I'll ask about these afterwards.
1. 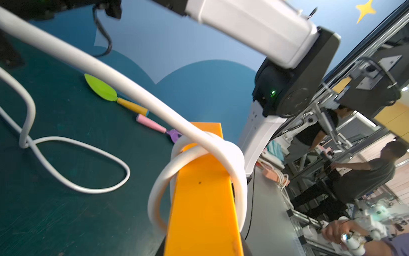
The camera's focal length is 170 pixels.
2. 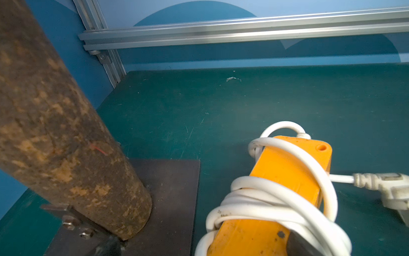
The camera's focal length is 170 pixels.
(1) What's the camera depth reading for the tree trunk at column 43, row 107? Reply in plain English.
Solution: 7 cm from the camera.
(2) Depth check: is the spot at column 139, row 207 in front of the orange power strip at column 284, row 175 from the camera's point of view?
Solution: No.
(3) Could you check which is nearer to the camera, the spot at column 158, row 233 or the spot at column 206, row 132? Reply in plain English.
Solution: That's the spot at column 158, row 233.
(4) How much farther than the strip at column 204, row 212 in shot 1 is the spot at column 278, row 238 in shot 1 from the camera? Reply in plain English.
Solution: Close to 51 cm.
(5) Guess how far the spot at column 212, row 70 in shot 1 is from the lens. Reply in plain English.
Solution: The camera is 60 cm from the spot at column 212, row 70 in shot 1.
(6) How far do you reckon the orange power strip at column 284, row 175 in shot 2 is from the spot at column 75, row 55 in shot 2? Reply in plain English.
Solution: That's roughly 44 cm.
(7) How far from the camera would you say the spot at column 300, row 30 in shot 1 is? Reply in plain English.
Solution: Around 23 cm.
